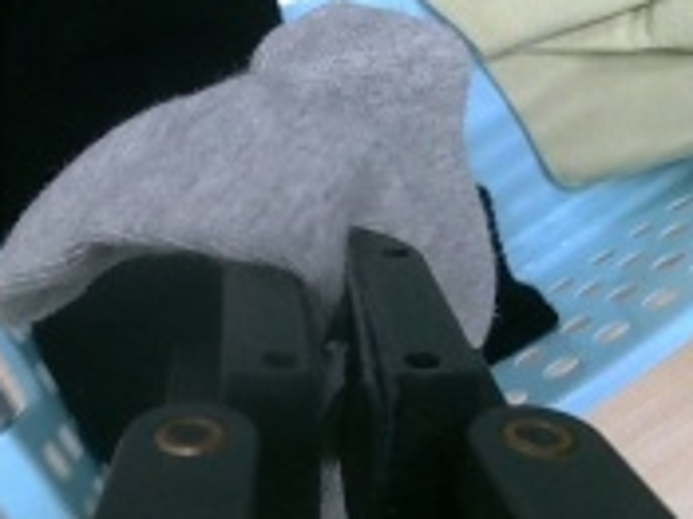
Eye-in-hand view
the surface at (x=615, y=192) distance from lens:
28.7 centimetres
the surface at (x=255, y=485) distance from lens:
6.6 centimetres
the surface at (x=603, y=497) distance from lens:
6.7 centimetres
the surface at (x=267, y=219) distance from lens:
10.7 centimetres
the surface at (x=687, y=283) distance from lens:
21.6 centimetres
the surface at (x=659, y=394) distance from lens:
29.3 centimetres
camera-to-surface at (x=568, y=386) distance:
19.8 centimetres
